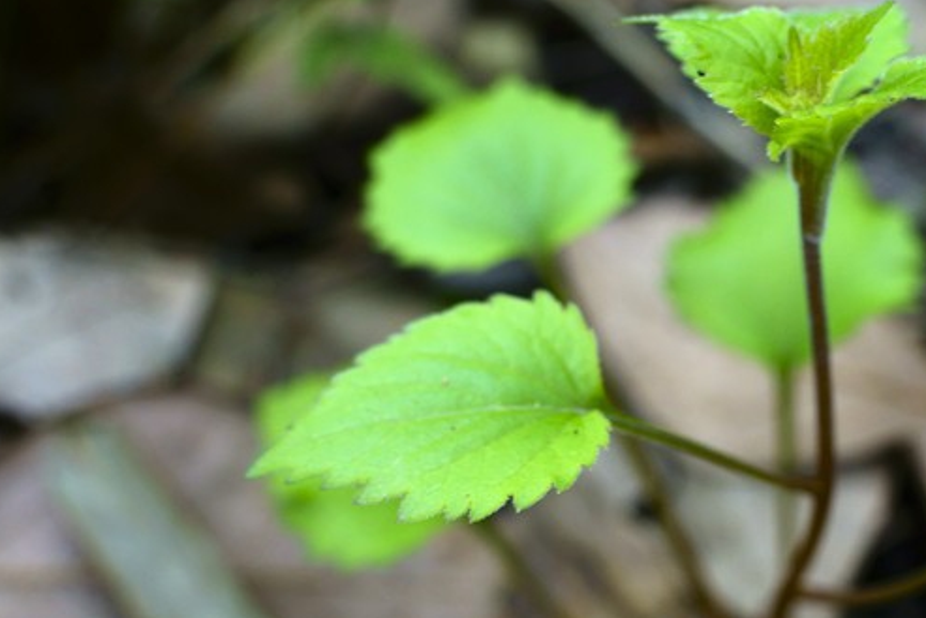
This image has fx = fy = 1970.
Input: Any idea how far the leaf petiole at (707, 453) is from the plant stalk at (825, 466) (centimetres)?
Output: about 1.3cm
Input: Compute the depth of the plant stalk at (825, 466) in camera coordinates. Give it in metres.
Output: about 0.196m
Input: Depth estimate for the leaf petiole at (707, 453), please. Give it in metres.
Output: about 0.189m
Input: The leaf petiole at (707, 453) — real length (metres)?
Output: about 0.021m
